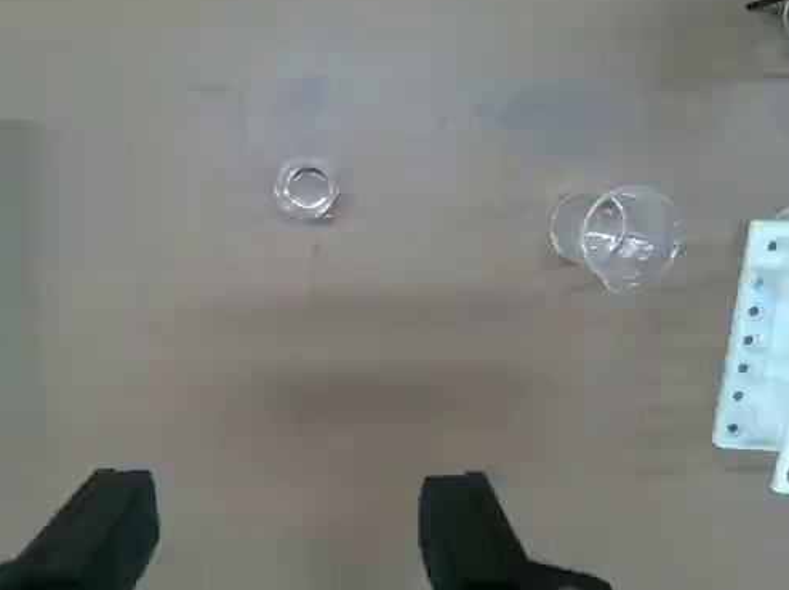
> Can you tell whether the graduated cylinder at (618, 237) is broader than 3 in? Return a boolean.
true
